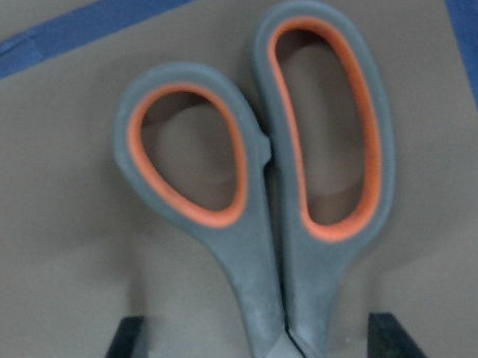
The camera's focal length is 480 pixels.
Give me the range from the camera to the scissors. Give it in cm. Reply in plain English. The distance between the lens and the scissors is 14 centimetres.
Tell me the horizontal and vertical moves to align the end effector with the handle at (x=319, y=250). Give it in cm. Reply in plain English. The planar move that aligns the end effector with the handle at (x=319, y=250) is 2 centimetres right and 3 centimetres up.
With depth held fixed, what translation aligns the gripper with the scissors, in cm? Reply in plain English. Centering the claw on the scissors means moving it 1 centimetre right and 1 centimetre up.
